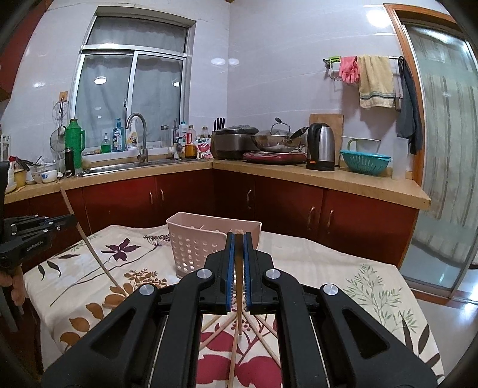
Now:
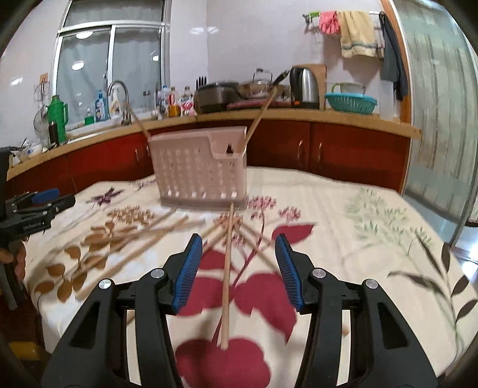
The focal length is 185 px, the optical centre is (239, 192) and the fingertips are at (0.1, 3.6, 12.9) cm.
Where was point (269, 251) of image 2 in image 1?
[269, 338]
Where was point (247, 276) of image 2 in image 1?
[250, 357]
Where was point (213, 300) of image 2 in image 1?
[221, 374]
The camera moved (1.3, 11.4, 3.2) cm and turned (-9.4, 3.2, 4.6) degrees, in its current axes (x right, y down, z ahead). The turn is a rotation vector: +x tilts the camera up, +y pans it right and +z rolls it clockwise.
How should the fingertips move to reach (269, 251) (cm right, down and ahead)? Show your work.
Match in image 1: (269, 338)
Lens distortion: too large to triangulate
Estimated depth ≈ 23.9 cm
Right of the camera ≈ 4.0 cm
Down from the camera ≈ 8.0 cm
From the fingertips = (right, down, depth) − fingertips = (4.0, 8.0, 23.9) − (0.1, 3.6, 12.9) = (3.9, 4.4, 11.0) cm
If I closed now, would that point be between the fingertips? no
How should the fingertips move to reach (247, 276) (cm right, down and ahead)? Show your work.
Match in image 1: (250, 357)
Lens distortion: too large to triangulate
Estimated depth ≈ 20.0 cm
Right of the camera ≈ 0.9 cm
Down from the camera ≈ 9.8 cm
From the fingertips = (right, down, depth) − fingertips = (0.9, 9.8, 20.0) − (0.1, 3.6, 12.9) = (0.8, 6.2, 7.1) cm
If I closed now, would that point be between the fingertips? no
